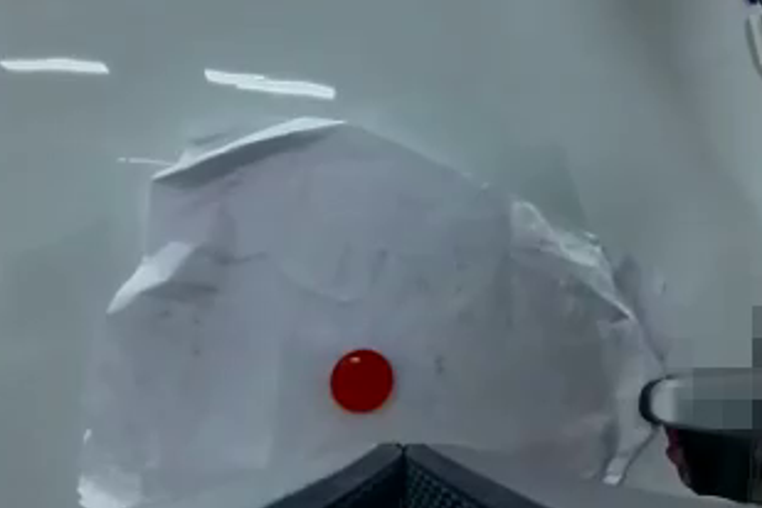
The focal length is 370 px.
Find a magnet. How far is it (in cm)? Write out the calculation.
Position in the image: (358, 378)
Endpoints: (362, 348), (362, 413)
Apparent size = 413 - 348 = 65 px
Actual size: about 3.3 cm
Distance from the camera = focal length * actual size / apparent size = 370 * 3.3 / 65 = 18.8 cm
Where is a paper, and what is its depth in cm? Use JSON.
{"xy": [331, 260], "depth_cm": 17.3}
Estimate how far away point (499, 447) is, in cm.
19.5
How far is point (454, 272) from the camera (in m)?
0.191
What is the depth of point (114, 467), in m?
0.137
